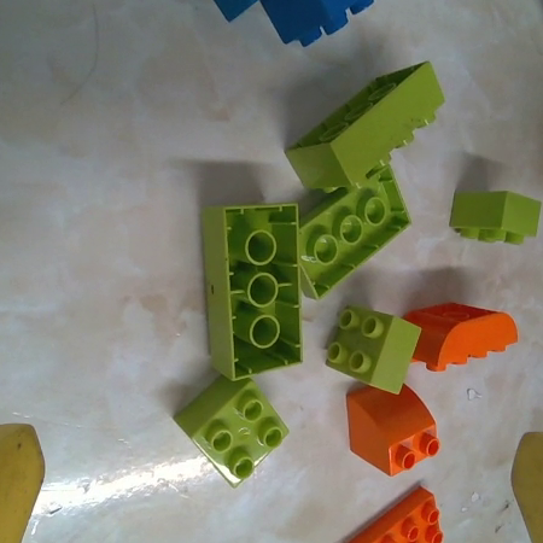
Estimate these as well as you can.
(1) If the image is turned a quarter turn clockwise, does the small green brick at pixel (232, 422) end up higher or lower than the small green lego at pixel (501, 215)?
Solution: Higher.
(2) To place a cup beside the small green lego at pixel (501, 215) on the side away from the long green brick at pixel (251, 241), should it go left or right of the small green lego at pixel (501, 215) in the image?
Solution: Right.
(3) Picture a shutter sliding down over the image from the top. Which gets covered first: the small green brick at pixel (232, 422) or the small green lego at pixel (501, 215)?
Solution: The small green lego.
